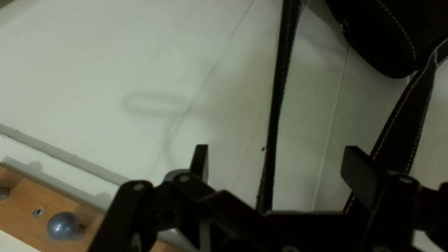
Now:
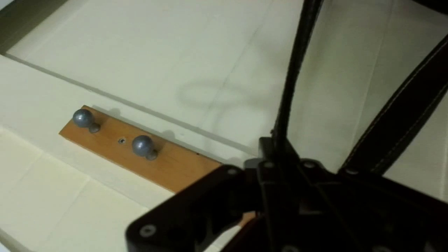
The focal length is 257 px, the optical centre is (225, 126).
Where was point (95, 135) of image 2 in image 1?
[1, 203]
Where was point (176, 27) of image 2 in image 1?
[123, 58]
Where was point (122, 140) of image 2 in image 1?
[39, 210]
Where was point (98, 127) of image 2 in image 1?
[7, 192]
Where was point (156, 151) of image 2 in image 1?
[83, 227]
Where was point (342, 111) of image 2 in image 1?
[303, 165]
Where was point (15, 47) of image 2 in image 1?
out of view
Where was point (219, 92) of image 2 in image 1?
[169, 140]
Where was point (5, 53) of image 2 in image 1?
out of view
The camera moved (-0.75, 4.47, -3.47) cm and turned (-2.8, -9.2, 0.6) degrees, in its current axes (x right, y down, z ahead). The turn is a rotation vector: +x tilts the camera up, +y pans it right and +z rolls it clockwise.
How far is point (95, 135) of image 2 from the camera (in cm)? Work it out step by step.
Match in image 1: (1, 203)
Lens distortion: small
Corrected for the turn = (1, 203) rotated by (2.8, 9.2, -0.6) degrees = (68, 184)
Parallax in y = 184 - 135 = 49 px
Pixels from centre = 184 - 126 = 58 px
Depth = (focal length * move down - pixels from centre * move ahead) / parallax = (257 * 4.47 - 58 * (-3.47)) / 49 = (1148.79 - (-201.26)) / 49 = 1350.05 / 49 = 27.6 cm
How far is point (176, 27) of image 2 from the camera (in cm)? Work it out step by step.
Match in image 1: (123, 58)
Lens distortion: small
Corrected for the turn = (123, 58) rotated by (2.8, 9.2, -0.6) degrees = (167, 49)
Parallax in y = 49 - 27 = 22 px
Pixels from centre = 49 - 126 = -77 px
Depth = (focal length * move down - pixels from centre * move ahead) / parallax = (257 * 4.47 - (-77) * (-3.47)) / 22 = (1148.79 - 267.19) / 22 = 881.6 / 22 = 40.1 cm
